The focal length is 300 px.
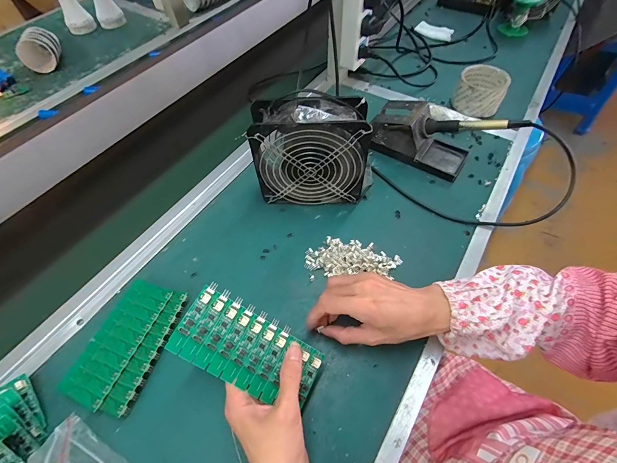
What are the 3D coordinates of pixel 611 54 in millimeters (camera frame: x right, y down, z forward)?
(1445, -842, 1432)

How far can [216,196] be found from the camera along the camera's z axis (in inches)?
18.93

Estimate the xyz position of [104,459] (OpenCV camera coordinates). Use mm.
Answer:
(-200, 223, 295)

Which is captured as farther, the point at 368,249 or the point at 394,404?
the point at 368,249

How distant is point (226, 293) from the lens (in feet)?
0.950

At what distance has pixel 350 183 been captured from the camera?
0.426m

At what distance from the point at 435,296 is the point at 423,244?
4.85 inches

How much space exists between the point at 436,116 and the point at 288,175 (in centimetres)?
31.9

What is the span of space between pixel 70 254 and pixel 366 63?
69.9 centimetres

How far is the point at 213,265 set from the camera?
0.417m

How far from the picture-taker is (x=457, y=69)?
2.211ft

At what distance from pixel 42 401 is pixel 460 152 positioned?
661 millimetres

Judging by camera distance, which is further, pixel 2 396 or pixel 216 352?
pixel 2 396

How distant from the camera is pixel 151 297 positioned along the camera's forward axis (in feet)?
1.245

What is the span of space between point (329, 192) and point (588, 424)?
1.217 ft

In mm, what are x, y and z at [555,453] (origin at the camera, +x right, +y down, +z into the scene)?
(218, 196, 266)

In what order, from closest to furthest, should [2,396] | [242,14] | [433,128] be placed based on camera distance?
1. [2,396]
2. [433,128]
3. [242,14]

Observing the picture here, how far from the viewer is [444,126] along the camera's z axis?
464 millimetres

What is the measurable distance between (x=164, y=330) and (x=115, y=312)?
7.9cm

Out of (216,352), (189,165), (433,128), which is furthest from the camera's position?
(189,165)

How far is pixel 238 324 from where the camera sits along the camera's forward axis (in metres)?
0.287

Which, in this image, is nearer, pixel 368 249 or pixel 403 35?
pixel 368 249

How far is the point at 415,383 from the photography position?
0.329 m
